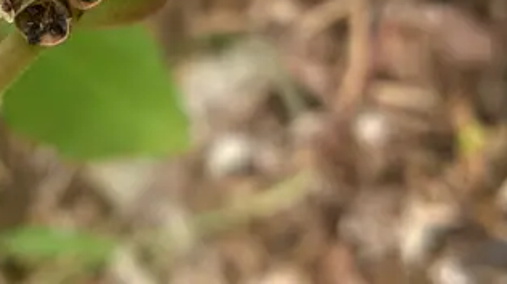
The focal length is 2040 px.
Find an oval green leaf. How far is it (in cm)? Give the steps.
Pixel: (100, 98)
Endpoints: (4, 95), (178, 103)
Apparent size = √((178 − 4)² + (103 − 95)²) = 174 px
Physical size ≈ 1.5 cm
Distance from the camera = focal length × physical size / apparent size = 2040 × 1.5 / 174 = 17.6 cm
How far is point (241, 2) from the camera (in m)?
0.208
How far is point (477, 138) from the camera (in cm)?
18.9
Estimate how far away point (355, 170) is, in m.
0.196
